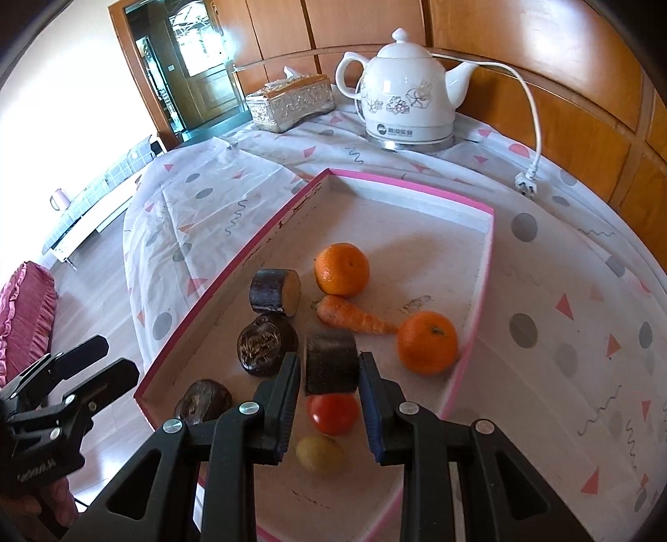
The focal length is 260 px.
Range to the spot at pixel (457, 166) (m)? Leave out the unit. 0.256
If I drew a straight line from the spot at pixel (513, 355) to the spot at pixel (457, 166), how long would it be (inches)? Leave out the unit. 8.9
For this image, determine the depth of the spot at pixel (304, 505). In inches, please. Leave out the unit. 4.7
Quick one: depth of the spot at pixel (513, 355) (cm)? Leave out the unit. 15.0
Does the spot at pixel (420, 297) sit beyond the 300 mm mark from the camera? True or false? false
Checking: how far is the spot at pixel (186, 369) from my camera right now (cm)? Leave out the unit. 18.5
